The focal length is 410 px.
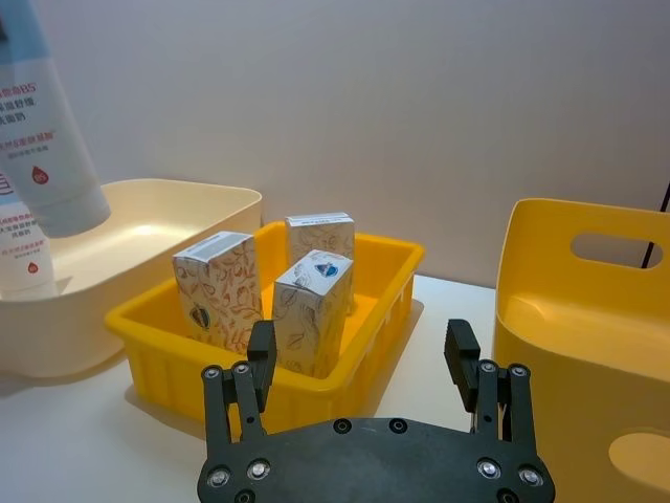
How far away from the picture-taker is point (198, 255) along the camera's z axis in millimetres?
304

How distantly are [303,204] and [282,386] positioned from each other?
0.36 meters

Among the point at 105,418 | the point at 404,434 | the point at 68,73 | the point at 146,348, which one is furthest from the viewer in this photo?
the point at 68,73

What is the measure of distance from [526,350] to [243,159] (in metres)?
0.47

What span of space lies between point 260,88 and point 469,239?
1.048 ft

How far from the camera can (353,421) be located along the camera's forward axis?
0.12m

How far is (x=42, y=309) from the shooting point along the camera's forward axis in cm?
29.4

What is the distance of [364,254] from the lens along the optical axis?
1.438ft

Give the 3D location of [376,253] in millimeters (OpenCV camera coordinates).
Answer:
(41, 2, 432)

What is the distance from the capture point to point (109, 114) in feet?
2.08

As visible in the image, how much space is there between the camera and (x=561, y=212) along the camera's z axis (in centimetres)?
41.3

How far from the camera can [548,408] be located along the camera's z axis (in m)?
0.19

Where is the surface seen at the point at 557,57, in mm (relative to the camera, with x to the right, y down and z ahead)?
(210, -185, 388)

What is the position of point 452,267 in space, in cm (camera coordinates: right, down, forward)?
(14.2, 2.0, 50.5)

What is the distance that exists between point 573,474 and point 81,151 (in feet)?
1.16

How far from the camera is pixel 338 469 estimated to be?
10.8 centimetres

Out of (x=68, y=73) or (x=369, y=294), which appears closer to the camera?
(x=369, y=294)

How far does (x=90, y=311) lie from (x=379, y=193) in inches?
13.06

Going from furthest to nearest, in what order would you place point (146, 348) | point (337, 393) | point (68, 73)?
point (68, 73) > point (146, 348) > point (337, 393)

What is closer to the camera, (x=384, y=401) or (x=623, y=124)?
(x=384, y=401)

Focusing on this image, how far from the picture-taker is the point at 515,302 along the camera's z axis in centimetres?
44.5

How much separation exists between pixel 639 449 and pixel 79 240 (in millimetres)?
646

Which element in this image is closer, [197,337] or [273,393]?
[273,393]
